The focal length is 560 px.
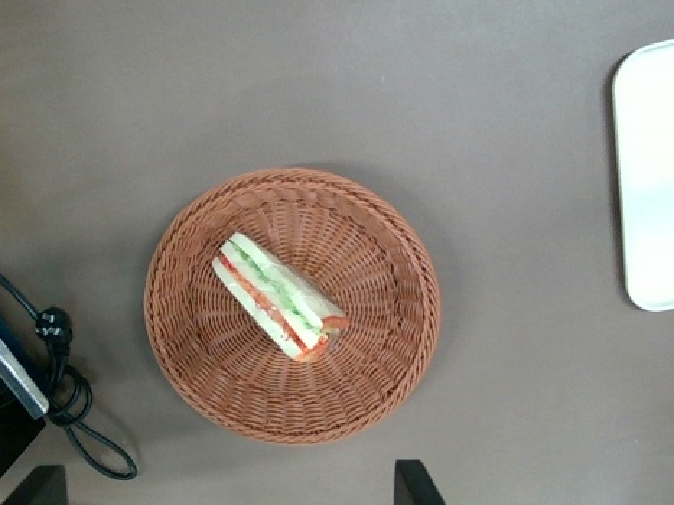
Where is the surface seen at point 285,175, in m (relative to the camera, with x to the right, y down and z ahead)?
(-0.048, -0.070, 0.517)

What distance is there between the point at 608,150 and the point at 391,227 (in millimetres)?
233

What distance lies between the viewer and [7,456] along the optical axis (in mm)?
554

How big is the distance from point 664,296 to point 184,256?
0.51 meters

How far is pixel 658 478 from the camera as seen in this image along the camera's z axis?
2.189 feet

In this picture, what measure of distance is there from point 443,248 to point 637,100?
0.23m

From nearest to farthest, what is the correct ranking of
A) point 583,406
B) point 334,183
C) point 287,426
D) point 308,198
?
point 334,183 < point 308,198 < point 287,426 < point 583,406

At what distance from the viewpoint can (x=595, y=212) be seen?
23.12 inches

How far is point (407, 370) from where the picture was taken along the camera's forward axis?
579 mm

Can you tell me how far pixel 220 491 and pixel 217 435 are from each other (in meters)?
0.08

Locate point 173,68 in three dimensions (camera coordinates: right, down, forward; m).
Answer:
(-0.159, -0.178, 0.543)

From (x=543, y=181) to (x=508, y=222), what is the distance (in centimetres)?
5.2

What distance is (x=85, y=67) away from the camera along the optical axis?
54.1 centimetres

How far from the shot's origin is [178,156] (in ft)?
1.85

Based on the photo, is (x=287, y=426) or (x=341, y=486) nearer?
(x=287, y=426)

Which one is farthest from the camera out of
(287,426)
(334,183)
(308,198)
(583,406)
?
(583,406)

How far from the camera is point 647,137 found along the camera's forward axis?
0.57 meters

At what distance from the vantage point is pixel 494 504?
675 millimetres

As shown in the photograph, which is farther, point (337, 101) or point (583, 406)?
point (583, 406)

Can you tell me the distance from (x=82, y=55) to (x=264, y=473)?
502 mm

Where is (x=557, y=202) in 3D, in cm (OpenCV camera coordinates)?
(22.3, -5.0, 58.4)

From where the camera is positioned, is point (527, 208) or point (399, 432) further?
point (399, 432)

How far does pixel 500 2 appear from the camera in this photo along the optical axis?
536 millimetres
